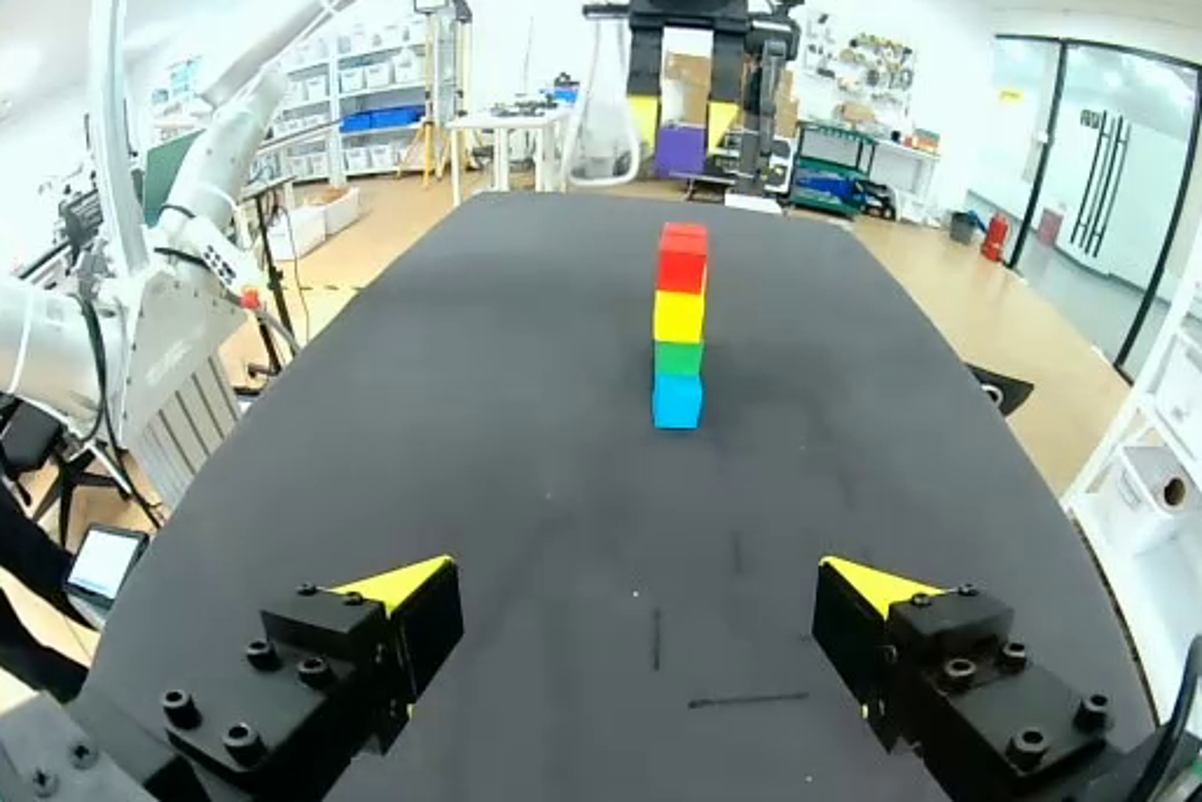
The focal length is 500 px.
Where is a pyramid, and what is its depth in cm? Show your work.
Pixel: (681, 323)
Edges: (676, 429), (681, 223)
Size in the image = √((681 - 676)² + (429 - 223)²) = 206 px
Physical size ≈ 14.2 cm
Depth = focal length × physical size / size in the image = 500 × 14.2 / 206 = 34.5 cm
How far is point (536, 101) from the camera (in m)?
2.640
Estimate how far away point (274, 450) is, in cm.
28.4
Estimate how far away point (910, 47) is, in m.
3.130
